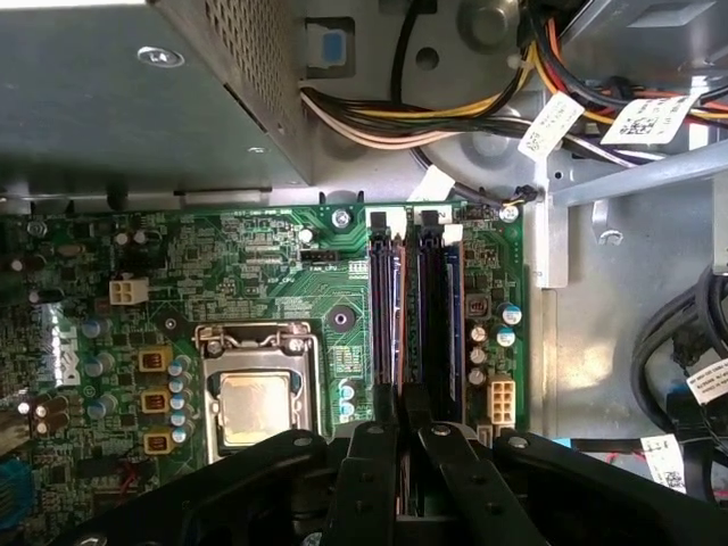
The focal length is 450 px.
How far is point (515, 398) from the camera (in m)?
0.199
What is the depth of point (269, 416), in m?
0.195
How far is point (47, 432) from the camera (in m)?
0.199
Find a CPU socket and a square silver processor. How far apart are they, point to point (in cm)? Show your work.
CPU socket: pixel (258, 364), depth ≈ 19.3 cm
Square silver processor: pixel (254, 398), depth ≈ 19.4 cm
Gap across the image ≈ 1.5 cm
Depth gap = 19.4 - 19.3 = 0.1 cm
Total distance = √(gap across the image² + depth gap²) = √(1.5² + 0.1²) = 1.5 cm
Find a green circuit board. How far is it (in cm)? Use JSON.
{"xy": [281, 266], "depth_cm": 19.5}
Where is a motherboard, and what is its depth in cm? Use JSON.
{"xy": [173, 338], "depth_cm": 19.7}
